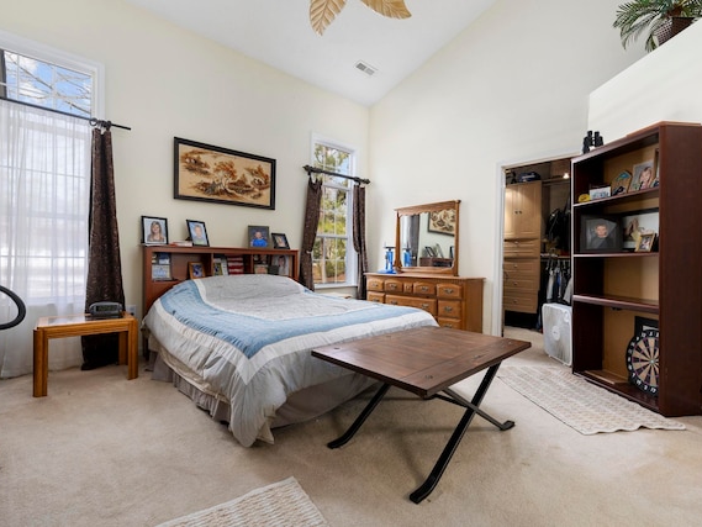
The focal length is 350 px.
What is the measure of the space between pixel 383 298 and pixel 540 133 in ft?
8.63

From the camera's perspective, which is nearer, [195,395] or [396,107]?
[195,395]

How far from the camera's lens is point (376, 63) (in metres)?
4.53

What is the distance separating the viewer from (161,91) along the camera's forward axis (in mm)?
3586

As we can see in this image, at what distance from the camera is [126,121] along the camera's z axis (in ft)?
11.1

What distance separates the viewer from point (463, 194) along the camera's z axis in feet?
14.0

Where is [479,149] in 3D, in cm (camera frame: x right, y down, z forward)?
(154, -136, 410)

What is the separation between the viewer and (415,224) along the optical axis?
15.7ft

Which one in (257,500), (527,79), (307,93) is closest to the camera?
(257,500)

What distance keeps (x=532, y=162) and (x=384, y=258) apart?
2.38 metres

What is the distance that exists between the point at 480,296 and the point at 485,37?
3048 mm

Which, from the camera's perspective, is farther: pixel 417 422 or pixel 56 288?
pixel 56 288

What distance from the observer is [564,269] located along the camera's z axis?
4.68 metres

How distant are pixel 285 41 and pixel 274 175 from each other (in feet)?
4.92

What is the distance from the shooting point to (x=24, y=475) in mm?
1585

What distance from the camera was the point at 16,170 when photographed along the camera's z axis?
2.89 metres

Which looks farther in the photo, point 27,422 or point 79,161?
point 79,161

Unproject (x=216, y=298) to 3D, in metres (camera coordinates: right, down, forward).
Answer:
(-1.20, 0.31, 3.16)

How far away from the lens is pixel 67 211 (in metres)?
3.12

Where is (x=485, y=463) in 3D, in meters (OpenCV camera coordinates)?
(0.65, 0.96, 1.65)

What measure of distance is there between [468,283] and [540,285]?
72.5 inches

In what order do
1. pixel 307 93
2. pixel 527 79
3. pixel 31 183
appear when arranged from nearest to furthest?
pixel 31 183 → pixel 527 79 → pixel 307 93

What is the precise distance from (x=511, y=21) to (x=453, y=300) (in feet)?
10.4
